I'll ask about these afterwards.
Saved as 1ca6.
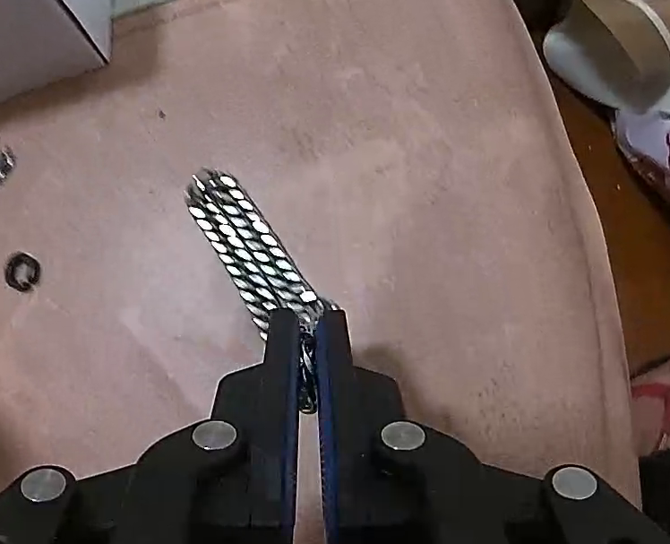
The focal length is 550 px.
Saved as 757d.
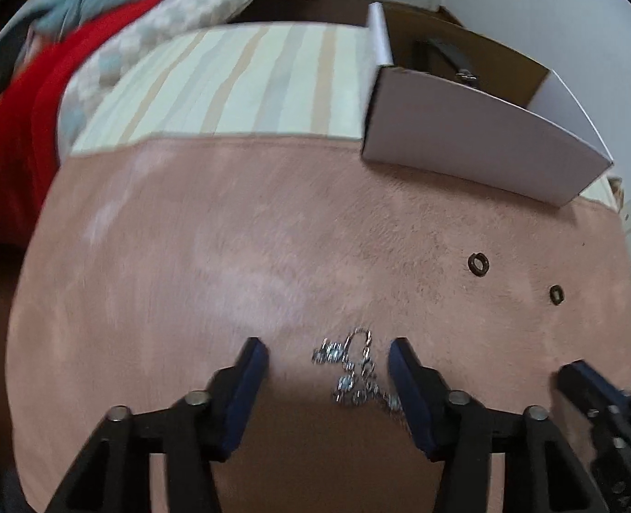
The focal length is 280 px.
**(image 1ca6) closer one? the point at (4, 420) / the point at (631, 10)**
point at (4, 420)

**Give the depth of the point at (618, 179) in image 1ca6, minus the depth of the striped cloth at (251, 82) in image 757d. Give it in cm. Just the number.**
38.6

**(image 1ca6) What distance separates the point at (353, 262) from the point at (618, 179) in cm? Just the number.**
55.2

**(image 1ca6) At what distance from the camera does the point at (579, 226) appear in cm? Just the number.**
15.6

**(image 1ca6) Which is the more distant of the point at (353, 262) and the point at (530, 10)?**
point at (530, 10)

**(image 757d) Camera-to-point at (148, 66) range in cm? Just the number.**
22.4

